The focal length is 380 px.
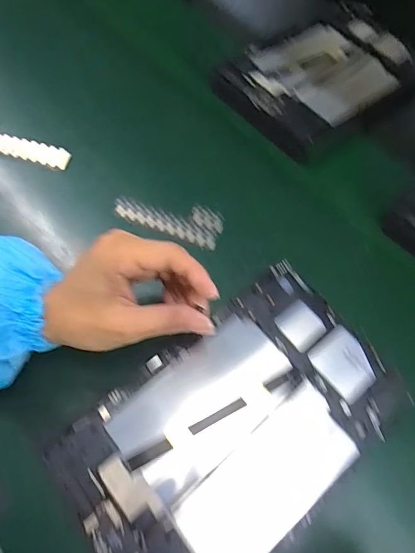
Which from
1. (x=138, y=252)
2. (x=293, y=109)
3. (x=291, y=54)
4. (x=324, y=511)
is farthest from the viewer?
(x=291, y=54)

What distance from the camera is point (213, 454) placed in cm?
26.5

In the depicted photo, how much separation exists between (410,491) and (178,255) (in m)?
0.25

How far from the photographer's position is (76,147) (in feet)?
3.63

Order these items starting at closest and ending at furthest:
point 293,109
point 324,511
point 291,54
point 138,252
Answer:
point 138,252
point 324,511
point 293,109
point 291,54

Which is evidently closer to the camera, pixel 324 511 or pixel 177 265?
pixel 177 265

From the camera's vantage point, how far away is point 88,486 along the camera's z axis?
0.25 metres

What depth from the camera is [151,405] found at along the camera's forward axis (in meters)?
0.28

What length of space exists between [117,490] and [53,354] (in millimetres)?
109

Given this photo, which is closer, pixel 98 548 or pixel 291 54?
pixel 98 548

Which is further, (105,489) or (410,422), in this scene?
(410,422)

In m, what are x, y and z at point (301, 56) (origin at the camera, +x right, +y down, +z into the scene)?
(0.113, -0.264, 0.471)

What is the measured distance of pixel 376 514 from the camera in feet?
0.92

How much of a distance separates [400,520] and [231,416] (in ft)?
0.48

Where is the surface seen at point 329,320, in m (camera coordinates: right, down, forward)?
(0.101, 0.037, 0.314)

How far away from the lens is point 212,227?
0.37 metres

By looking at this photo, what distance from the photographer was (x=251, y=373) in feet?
0.95

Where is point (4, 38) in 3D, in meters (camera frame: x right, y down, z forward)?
(-0.438, -0.514, 0.856)

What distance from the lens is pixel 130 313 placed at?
24.3 centimetres

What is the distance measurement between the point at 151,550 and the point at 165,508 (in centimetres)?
2.4

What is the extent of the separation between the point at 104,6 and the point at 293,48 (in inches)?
19.83

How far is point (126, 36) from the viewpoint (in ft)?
2.72
